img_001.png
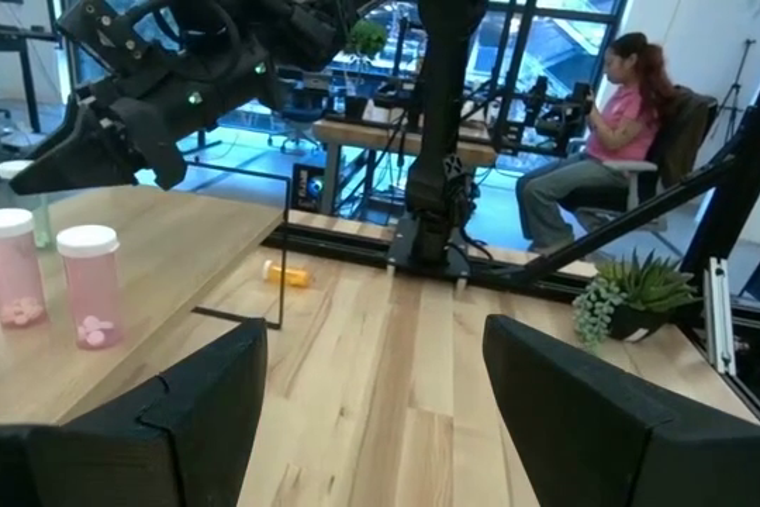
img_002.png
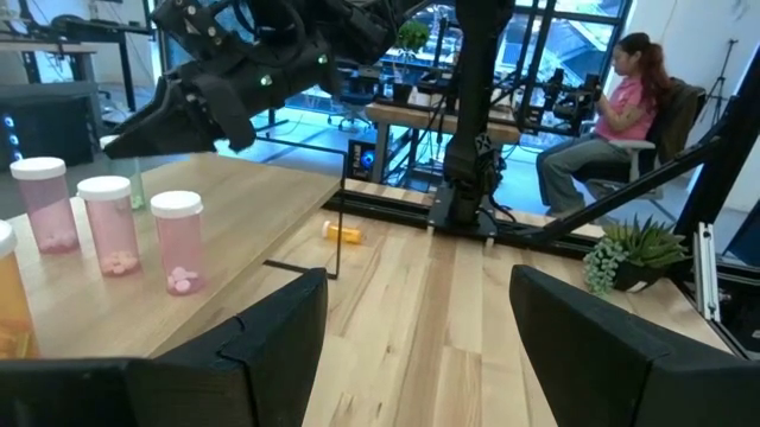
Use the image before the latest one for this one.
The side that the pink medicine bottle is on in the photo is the left.
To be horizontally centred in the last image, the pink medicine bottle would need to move right.
